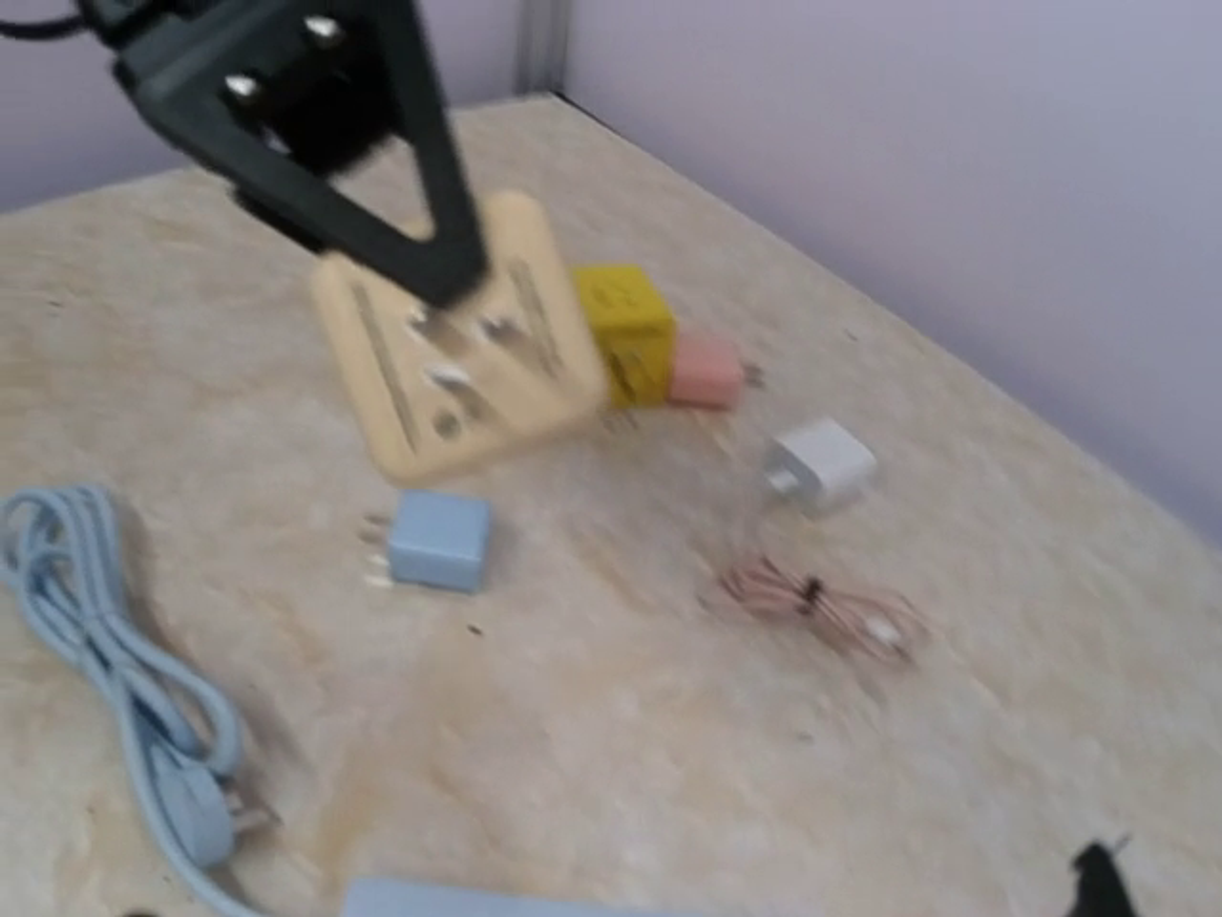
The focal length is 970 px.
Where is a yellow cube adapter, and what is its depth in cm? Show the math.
Position in the image: (631, 316)
Edges: (614, 264), (656, 403)
Apparent span = sqrt((656 - 614)^2 + (403 - 264)^2) = 145 px
Actual span ≈ 8.3 cm
Distance from the camera = focal length * actual span / apparent span = 970 * 8.3 / 145 = 55.5 cm
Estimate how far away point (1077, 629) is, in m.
0.470
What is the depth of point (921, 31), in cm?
60.6
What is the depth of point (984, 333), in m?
0.647
